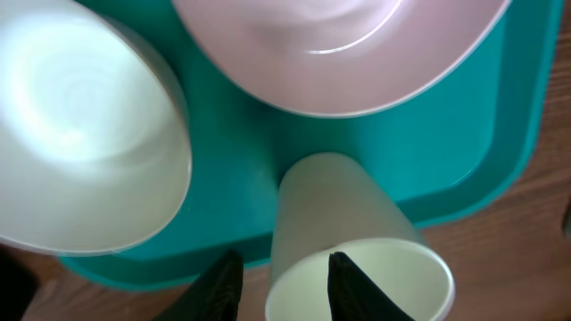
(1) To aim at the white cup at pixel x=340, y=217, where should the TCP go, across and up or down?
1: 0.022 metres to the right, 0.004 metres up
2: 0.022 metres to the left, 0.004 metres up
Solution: 1
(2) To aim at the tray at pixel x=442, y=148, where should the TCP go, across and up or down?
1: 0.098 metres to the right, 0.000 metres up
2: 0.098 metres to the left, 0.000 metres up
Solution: 1
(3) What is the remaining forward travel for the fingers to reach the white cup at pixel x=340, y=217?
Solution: 0.020 metres
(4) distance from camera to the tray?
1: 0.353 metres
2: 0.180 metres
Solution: 2
